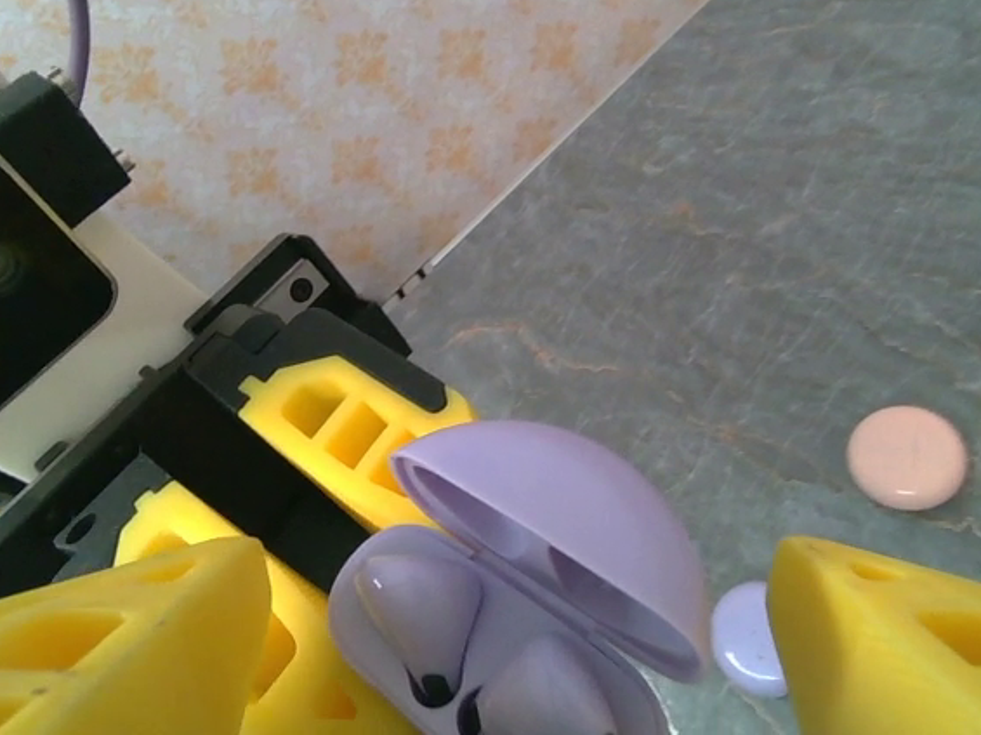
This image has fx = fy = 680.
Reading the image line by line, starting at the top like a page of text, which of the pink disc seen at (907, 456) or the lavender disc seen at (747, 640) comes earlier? the pink disc
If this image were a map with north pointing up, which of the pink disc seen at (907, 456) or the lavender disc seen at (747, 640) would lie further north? the pink disc
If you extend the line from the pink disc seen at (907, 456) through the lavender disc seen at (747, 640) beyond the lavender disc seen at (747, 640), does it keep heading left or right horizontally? left
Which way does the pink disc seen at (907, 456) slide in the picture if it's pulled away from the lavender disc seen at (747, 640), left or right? right
